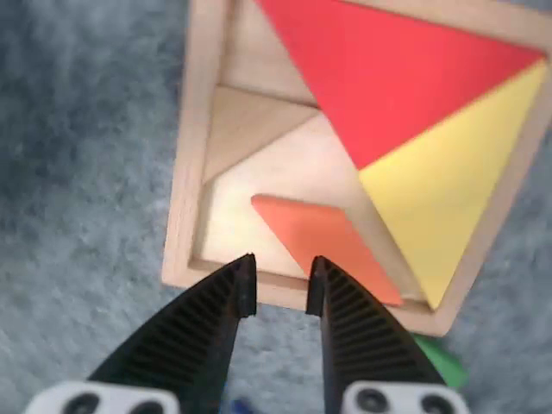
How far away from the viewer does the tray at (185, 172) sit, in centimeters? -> 14.0
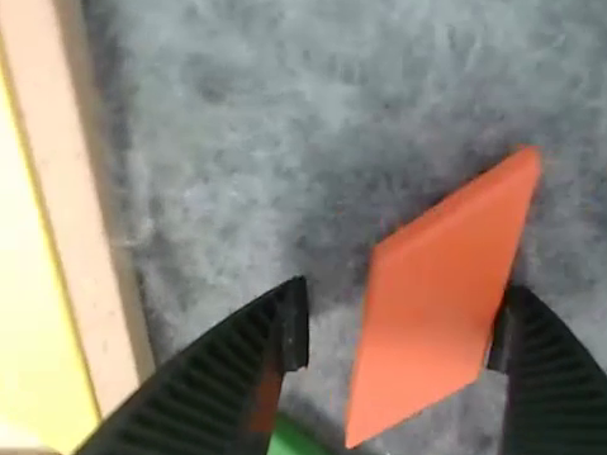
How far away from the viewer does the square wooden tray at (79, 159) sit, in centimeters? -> 9.8
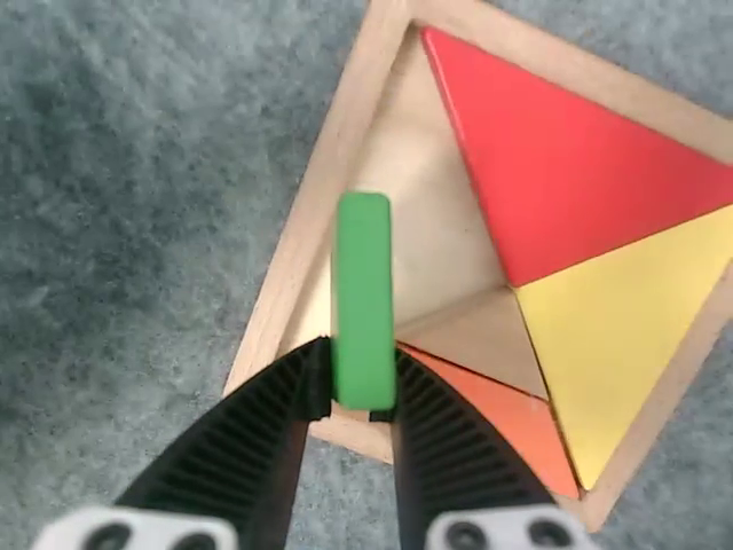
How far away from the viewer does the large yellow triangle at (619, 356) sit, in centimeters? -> 14.2
